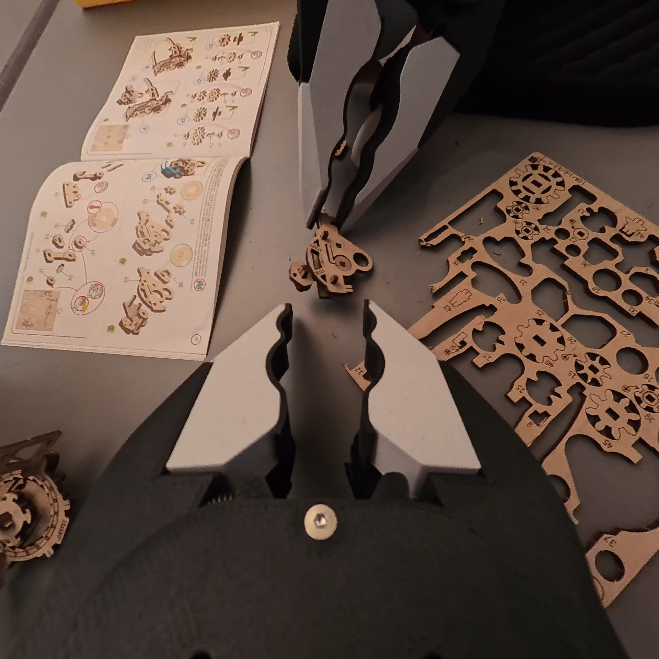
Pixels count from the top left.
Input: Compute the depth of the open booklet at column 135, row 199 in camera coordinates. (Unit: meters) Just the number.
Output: 0.183
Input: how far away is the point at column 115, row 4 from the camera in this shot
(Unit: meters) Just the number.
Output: 0.287
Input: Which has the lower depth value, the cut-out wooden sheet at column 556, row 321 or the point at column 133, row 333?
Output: cut-out wooden sheet at column 556, row 321
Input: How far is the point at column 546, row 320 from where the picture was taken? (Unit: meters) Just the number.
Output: 0.142
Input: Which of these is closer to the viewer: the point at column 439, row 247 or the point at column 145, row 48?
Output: point at column 439, row 247
